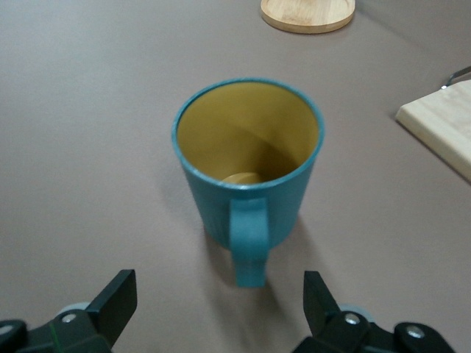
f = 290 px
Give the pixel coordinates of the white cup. I don't see a white cup.
